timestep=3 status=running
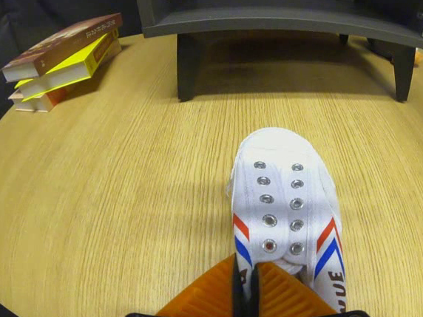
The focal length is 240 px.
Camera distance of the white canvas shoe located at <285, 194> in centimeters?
Approx. 15.1 cm.
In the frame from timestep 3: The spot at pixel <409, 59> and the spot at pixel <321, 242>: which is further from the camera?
The spot at pixel <409, 59>.
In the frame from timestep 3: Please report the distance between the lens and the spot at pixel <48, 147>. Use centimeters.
Approx. 29.7 cm.
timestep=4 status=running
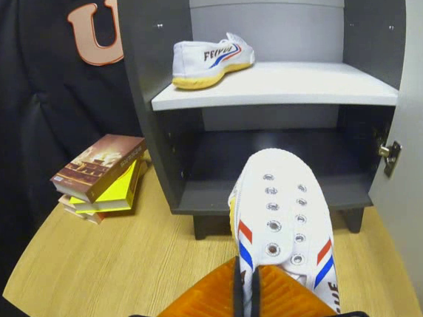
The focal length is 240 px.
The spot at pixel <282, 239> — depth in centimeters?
Approx. 13.4 cm.
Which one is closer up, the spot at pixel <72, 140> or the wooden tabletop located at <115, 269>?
The wooden tabletop located at <115, 269>.
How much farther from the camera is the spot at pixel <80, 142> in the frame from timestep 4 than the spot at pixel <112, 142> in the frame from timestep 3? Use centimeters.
59.1 cm.
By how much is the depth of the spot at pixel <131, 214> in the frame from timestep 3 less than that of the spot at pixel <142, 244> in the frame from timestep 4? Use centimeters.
25.6 cm.
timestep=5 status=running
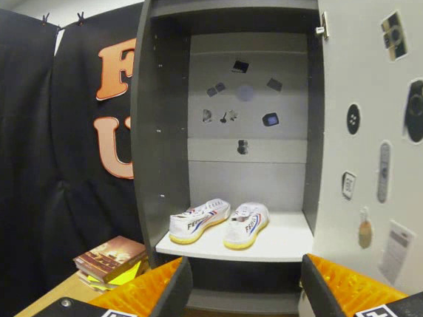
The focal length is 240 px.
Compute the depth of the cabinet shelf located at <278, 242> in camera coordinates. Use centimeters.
Approx. 47.0 cm.
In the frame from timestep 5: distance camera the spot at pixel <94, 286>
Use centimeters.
Approx. 61.8 cm.
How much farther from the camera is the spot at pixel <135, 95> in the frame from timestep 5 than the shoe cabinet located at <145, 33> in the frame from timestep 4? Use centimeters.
17.4 cm.
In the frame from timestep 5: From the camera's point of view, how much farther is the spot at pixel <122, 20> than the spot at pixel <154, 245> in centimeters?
Approx. 36.6 cm.
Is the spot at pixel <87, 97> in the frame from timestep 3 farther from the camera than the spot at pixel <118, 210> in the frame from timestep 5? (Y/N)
N.
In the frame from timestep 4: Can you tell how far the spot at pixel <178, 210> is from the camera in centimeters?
Approx. 38.7 cm.
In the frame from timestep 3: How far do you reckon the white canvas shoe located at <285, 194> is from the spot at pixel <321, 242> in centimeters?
Approx. 4.3 cm.
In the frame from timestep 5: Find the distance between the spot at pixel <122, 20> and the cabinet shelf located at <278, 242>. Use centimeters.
Approx. 111.7 cm.
